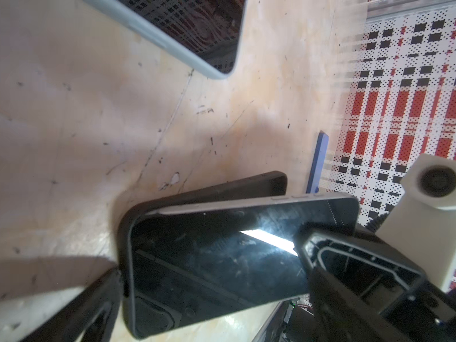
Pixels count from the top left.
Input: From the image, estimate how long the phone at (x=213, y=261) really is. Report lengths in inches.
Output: 5.9 inches
